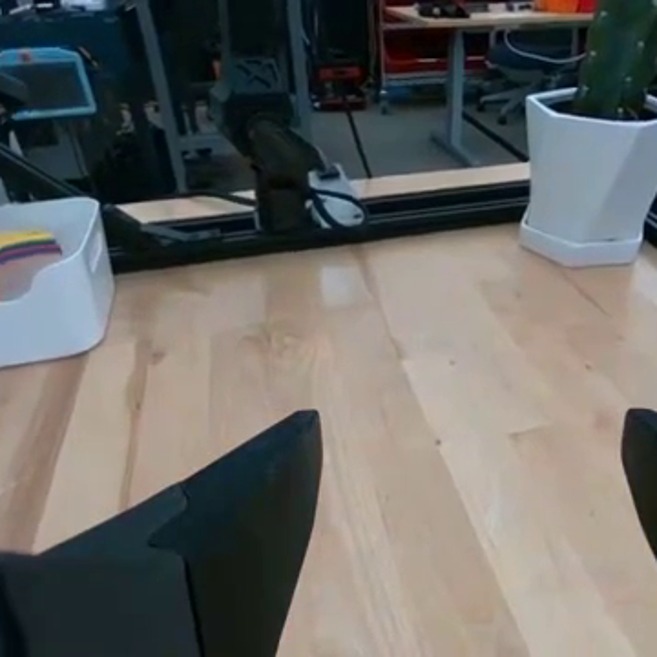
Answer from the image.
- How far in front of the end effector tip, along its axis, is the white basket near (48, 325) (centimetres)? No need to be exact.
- 30 cm
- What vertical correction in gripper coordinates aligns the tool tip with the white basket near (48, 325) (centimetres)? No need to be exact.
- Down by 9 cm
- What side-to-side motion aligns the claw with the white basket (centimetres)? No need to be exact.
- Left by 28 cm
